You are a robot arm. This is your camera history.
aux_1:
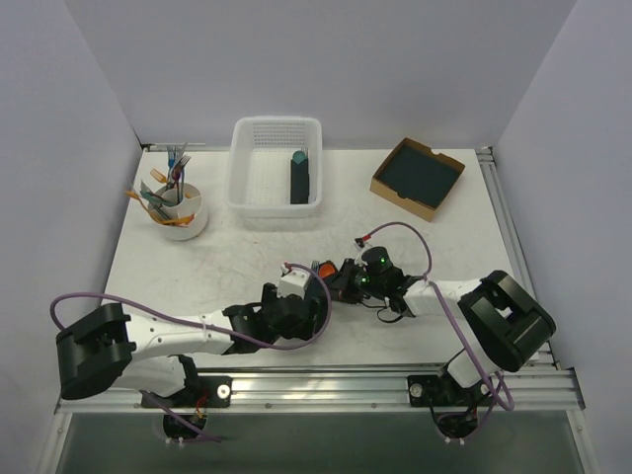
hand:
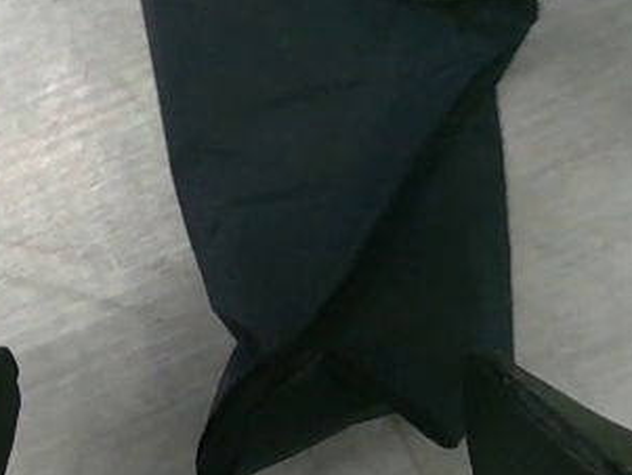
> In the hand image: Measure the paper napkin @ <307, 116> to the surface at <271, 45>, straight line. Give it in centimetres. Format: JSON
{"value_cm": 1.5}
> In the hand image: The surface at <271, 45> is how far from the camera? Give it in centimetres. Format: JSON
{"value_cm": 16.1}
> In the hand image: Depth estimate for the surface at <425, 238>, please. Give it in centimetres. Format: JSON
{"value_cm": 17.2}
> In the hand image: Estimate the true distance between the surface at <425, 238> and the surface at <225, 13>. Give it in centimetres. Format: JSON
{"value_cm": 6.0}
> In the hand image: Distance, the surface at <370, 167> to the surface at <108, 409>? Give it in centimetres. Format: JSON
{"value_cm": 7.7}
